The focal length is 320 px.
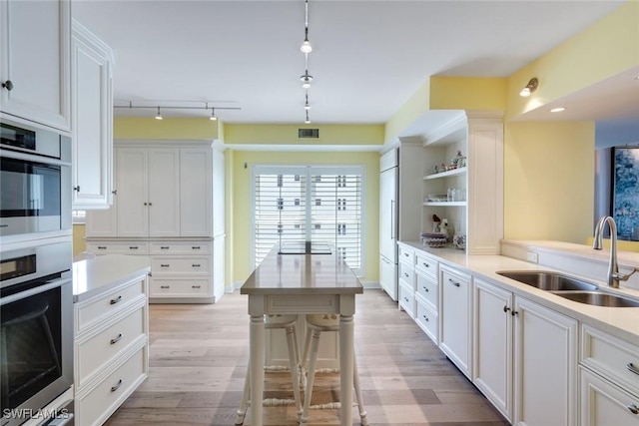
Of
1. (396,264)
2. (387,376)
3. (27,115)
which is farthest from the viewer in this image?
(396,264)

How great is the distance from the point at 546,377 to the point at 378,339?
72.4 inches

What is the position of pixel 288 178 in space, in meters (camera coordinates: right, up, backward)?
(-0.53, 0.58, -5.42)

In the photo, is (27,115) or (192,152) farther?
(192,152)

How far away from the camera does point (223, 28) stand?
2.26 metres

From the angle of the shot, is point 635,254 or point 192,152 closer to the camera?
point 635,254

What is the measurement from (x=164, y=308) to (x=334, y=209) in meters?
2.93

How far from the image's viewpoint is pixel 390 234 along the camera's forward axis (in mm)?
4719

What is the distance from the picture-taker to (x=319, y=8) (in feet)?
6.63

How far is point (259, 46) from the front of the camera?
2496 mm

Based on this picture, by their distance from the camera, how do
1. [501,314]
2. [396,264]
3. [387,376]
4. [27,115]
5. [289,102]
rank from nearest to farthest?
[27,115] < [501,314] < [387,376] < [289,102] < [396,264]

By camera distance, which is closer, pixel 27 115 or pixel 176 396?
pixel 27 115

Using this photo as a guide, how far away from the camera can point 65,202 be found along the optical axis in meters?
1.53

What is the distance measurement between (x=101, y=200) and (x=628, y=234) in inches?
240

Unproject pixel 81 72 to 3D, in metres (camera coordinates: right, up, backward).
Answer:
(-1.51, 0.89, -2.06)

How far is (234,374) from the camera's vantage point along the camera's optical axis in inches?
106

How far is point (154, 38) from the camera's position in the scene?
239 cm

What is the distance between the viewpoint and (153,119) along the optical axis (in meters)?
4.46

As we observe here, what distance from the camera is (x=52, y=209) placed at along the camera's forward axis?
4.75ft

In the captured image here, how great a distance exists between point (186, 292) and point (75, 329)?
2.98 metres

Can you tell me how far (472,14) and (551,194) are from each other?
1915mm

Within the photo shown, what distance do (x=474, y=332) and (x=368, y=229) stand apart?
319cm

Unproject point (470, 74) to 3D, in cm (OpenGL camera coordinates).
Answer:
(140, 128, -300)
